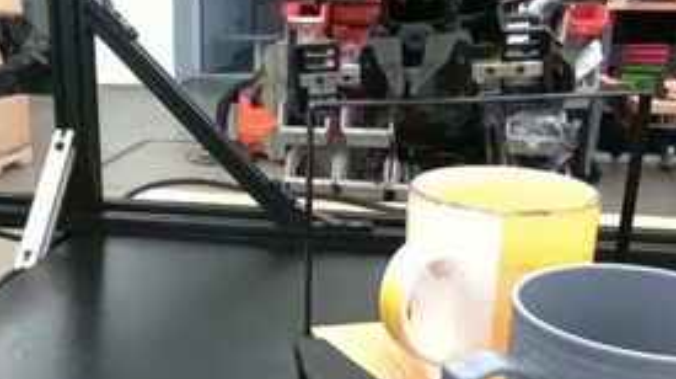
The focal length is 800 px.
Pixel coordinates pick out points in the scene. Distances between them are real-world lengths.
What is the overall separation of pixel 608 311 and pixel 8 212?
66.9 centimetres

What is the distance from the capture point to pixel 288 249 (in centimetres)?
74.4

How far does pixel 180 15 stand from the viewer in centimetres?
482.8

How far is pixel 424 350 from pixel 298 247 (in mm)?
380

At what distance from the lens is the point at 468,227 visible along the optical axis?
365mm

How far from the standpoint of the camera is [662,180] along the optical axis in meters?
3.648

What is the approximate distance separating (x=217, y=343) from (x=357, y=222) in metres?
0.261

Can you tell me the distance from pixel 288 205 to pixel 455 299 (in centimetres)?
40.8

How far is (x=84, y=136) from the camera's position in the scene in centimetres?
76.4

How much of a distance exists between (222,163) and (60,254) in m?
0.179

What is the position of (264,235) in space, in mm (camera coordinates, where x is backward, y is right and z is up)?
(-764, -74, -45)

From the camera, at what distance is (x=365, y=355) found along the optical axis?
44.2 centimetres

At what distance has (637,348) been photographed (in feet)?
1.037

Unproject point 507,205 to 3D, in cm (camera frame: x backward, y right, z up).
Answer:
(-40.6, 8.1, -0.9)

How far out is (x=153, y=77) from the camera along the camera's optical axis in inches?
29.51

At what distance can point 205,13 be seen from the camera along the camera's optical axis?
15.957ft

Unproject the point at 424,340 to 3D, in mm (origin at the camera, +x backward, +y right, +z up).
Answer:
(-380, 39, -72)
